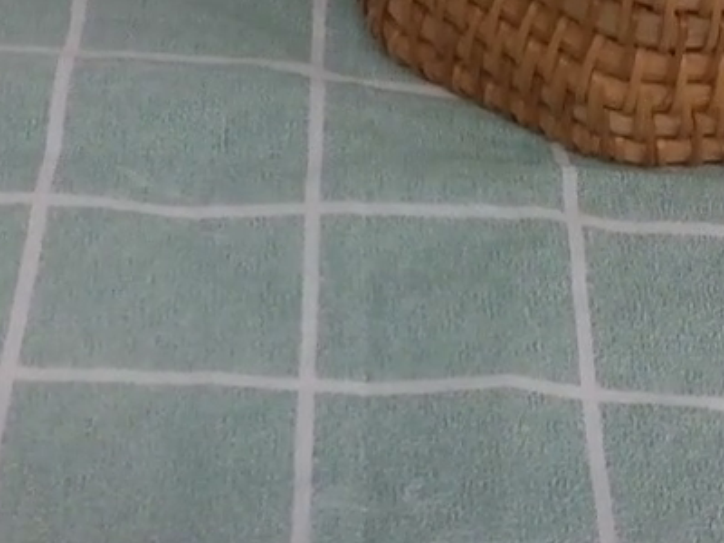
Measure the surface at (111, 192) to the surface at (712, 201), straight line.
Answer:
Roughly 11.1 centimetres.
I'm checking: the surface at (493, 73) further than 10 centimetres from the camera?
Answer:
Yes.
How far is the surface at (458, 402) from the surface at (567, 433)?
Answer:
1.8 centimetres
